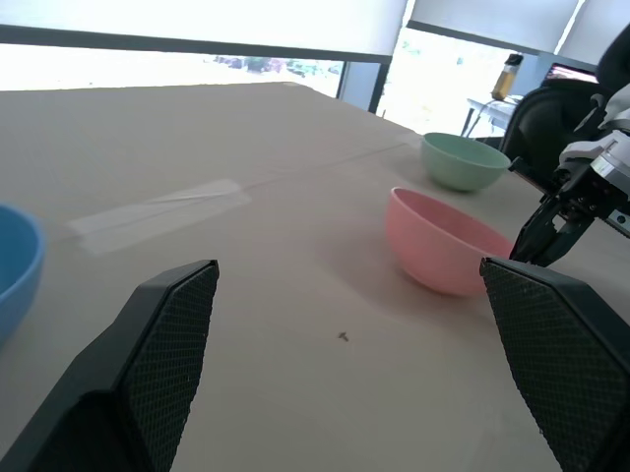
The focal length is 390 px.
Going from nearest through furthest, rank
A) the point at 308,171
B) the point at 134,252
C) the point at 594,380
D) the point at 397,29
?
the point at 594,380, the point at 134,252, the point at 308,171, the point at 397,29

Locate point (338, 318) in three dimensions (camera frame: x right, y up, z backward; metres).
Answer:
(0.017, -0.060, -0.291)

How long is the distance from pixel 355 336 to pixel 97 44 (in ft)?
2.475

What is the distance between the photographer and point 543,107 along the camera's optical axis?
71.2 centimetres

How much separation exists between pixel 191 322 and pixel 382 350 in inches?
8.29

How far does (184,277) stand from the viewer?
3.32 inches

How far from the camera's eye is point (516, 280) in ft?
0.283

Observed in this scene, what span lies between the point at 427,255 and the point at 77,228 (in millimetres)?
290

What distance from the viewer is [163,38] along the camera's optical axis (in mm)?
795

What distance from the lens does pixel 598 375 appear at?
6.3cm

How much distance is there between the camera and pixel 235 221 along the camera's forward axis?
0.376 meters

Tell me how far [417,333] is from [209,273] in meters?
0.229

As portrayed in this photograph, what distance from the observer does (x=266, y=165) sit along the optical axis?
0.497 m

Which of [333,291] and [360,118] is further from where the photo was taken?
[360,118]

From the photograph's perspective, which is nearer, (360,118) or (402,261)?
(402,261)

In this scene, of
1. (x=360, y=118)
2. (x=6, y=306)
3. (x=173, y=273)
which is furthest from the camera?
(x=360, y=118)

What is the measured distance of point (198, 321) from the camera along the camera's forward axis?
0.088m

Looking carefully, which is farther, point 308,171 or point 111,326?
point 308,171

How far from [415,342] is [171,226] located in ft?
0.756

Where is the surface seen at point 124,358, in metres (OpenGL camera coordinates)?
(-0.030, -0.019, -0.061)

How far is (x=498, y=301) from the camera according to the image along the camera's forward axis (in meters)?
0.094

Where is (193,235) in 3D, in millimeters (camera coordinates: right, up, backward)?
(-108, 2, -344)

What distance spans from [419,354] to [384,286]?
0.072 metres
